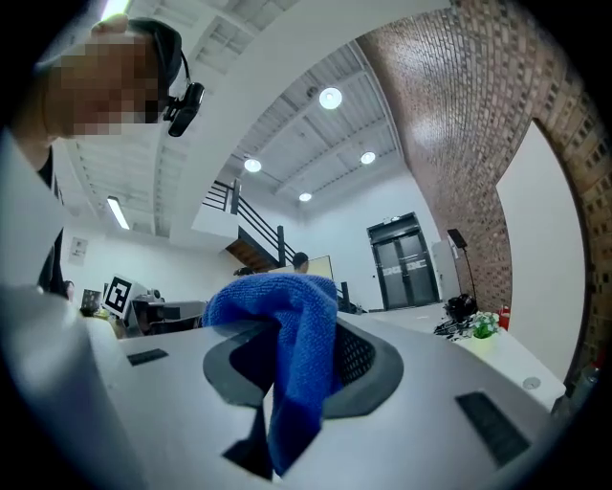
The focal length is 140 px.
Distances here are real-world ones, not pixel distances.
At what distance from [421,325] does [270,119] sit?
22.513 feet

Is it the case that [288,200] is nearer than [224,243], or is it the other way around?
[224,243]

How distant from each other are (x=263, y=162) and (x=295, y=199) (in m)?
2.900

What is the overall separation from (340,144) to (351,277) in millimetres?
5109

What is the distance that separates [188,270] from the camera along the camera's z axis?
323.7 cm

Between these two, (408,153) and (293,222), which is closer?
(408,153)

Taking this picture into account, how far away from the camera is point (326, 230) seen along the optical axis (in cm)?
665.1

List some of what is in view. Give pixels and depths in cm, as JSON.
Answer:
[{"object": "double doors", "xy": [406, 264], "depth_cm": 448.9}]

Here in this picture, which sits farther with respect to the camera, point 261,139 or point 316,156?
point 316,156

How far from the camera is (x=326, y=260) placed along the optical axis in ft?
9.165

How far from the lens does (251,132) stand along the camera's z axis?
3964mm

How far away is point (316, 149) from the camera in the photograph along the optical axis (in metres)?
4.947

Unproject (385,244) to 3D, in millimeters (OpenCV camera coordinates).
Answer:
(3052, 118, 5065)

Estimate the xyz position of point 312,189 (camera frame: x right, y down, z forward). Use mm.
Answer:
(353, -2632, 7143)

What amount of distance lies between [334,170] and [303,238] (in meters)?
3.516

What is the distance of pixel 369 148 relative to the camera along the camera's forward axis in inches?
195.05

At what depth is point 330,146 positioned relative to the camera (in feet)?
15.997

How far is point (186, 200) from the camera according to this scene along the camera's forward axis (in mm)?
1717
